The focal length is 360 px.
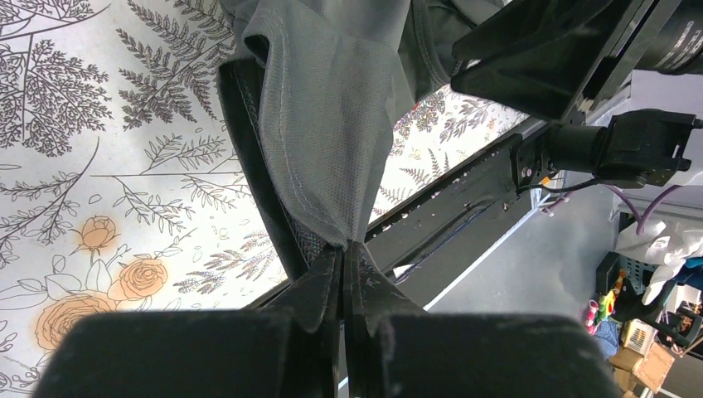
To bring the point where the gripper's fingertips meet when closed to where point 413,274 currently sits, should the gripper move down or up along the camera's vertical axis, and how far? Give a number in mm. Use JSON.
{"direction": "down", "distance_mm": 58}

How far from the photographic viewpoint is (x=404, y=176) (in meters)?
0.352

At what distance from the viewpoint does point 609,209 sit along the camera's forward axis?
2.375 feet

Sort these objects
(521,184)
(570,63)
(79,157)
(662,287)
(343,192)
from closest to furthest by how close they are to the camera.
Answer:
1. (343,192)
2. (79,157)
3. (570,63)
4. (521,184)
5. (662,287)

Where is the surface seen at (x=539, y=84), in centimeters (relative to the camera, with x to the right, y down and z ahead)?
(12.5, -7.9, 23.8)

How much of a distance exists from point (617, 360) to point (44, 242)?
346.4 cm

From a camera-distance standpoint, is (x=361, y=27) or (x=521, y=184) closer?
(x=361, y=27)

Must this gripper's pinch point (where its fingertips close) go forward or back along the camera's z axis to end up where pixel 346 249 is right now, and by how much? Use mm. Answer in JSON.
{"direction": "back", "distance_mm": 24}

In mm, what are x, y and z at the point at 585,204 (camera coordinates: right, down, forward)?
(423, 3, 642)

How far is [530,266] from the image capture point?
0.555m

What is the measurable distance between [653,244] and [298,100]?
2.807 ft

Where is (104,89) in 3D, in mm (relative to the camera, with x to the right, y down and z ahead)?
(-138, -63, 196)

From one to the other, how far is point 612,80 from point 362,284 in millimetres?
224

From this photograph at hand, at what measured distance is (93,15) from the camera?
7.37 inches

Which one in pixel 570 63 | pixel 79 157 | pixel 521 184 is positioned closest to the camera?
pixel 79 157

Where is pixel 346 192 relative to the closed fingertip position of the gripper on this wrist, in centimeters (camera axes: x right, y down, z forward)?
(-0.1, -2.3, 0.3)

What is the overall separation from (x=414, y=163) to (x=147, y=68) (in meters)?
0.238

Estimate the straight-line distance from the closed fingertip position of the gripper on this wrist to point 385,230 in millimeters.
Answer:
202

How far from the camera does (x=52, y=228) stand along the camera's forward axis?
0.194 metres

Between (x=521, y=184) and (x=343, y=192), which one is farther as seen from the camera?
(x=521, y=184)

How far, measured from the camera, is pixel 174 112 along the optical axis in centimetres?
21.9

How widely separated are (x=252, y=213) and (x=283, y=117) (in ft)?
0.429

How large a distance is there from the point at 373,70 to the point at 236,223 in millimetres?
146

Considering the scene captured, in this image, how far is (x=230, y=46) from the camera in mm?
232

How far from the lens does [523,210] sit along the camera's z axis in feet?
1.648

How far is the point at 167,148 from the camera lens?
22.1 cm

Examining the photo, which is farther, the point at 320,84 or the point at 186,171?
the point at 186,171
